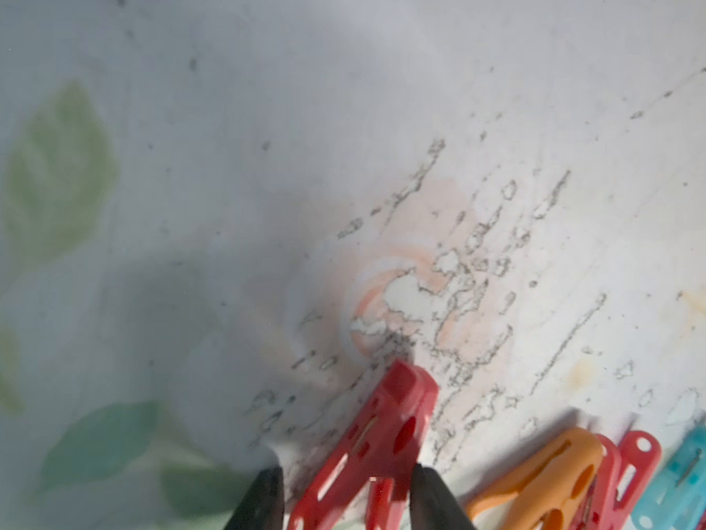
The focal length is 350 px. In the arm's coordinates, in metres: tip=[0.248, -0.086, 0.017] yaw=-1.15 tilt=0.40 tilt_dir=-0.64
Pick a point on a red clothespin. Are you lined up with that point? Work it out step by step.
Red clothespin: pixel (375, 443)
Where the gripper would land: (346, 470)
Gap right in the image: about 0.006 m
Gap up in the image: about 0.011 m
Image right, in the arm's axes = (cos(yaw), sin(yaw)) = (cos(-1.15), sin(-1.15)) = (0.408, -0.913)
Image up, in the arm's axes = (-sin(yaw), cos(yaw)) = (0.913, 0.408)
Move = gap right * image right + gap up * image up = 0.006 * (0.408, -0.913) + 0.011 * (0.913, 0.408) = (0.012, -0.001) m
New position = tip + move = (0.248, -0.086) + (0.012, -0.001) = (0.260, -0.087) m
Length of the move = sqrt(0.012^2 + (-0.001)^2) = 0.012 m
Lined up (within 0.02 m)? 0.012 < 0.02, so yes
